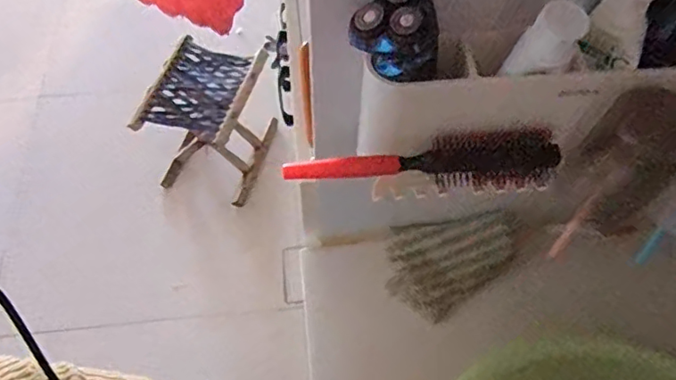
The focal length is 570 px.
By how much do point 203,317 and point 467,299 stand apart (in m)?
1.033

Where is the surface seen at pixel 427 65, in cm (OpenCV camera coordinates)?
(6.1, -8.5, 39.1)

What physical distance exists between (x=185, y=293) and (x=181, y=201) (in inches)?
11.62

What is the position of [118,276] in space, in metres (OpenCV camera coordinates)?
(-0.614, 0.240, 1.598)

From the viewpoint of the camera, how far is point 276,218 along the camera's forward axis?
5.261 ft

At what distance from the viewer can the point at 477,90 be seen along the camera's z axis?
1.335ft

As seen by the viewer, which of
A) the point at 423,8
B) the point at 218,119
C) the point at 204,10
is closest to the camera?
the point at 204,10

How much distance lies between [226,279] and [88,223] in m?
0.486

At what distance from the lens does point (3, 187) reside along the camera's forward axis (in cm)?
180.6

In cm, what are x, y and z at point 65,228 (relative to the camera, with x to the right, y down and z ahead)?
(-81.9, 11.7, 172.1)

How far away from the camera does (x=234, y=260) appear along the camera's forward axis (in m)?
1.592

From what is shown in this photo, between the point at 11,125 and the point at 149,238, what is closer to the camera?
the point at 149,238

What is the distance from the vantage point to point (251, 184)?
166.5 centimetres

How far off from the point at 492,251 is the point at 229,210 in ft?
3.684

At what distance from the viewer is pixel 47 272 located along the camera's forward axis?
166.6cm

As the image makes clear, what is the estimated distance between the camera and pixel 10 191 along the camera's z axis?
179.5 cm

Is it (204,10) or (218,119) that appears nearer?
(204,10)

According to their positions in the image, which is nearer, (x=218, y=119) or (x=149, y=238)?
(x=218, y=119)

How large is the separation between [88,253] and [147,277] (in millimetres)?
227

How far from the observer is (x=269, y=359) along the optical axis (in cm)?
150.9

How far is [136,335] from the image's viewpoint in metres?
1.476

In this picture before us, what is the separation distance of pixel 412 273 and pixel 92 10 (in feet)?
6.147

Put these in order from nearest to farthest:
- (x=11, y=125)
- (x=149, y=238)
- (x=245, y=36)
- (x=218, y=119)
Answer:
(x=218, y=119) → (x=149, y=238) → (x=11, y=125) → (x=245, y=36)
